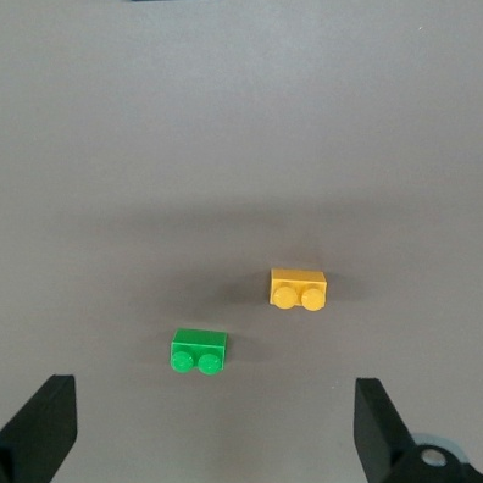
**Question:** If a robot wrongly reported which side of the yellow block located at x=294, y=288 the green brick located at x=196, y=349 is on, what did it report, left or right?
**Answer:** Right

**Question:** To approach the green brick located at x=196, y=349 from the side away from the yellow block located at x=294, y=288, do I come in from the left or right, in the camera view?
**Answer:** Left

